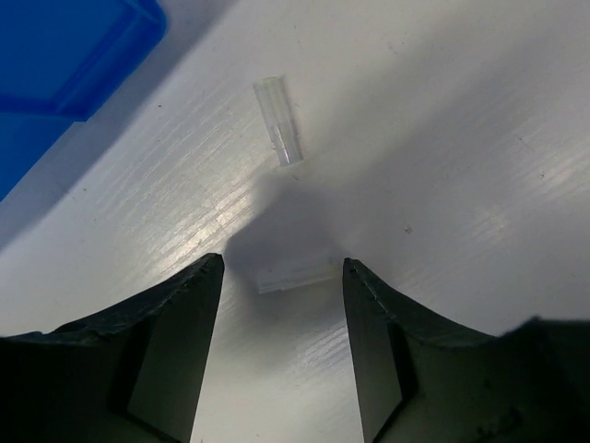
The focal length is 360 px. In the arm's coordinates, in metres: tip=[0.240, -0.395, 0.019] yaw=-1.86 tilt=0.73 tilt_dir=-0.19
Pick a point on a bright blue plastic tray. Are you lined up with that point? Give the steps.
Bright blue plastic tray: pixel (68, 51)
Going straight down, the gripper lands at: (282, 261)
Gap right in the picture ≈ -0.065 m
Gap up in the picture ≈ 0.077 m
Picture right, in the arm's axes = (cos(yaw), sin(yaw)) = (cos(-1.86), sin(-1.86)) = (-0.285, -0.958)
Picture up, in the arm's axes = (-sin(yaw), cos(yaw)) = (0.958, -0.285)
Move = gap right × picture right + gap up × picture up = -0.065 × (-0.285, -0.958) + 0.077 × (0.958, -0.285) = (0.092, 0.040) m
New position = tip + move = (0.240, -0.395) + (0.092, 0.040) = (0.332, -0.355) m
Distance to move = √(0.092² + 0.040²) = 0.100 m
Lined up (within 0.02 m)? 0.100 ≥ 0.02, so no
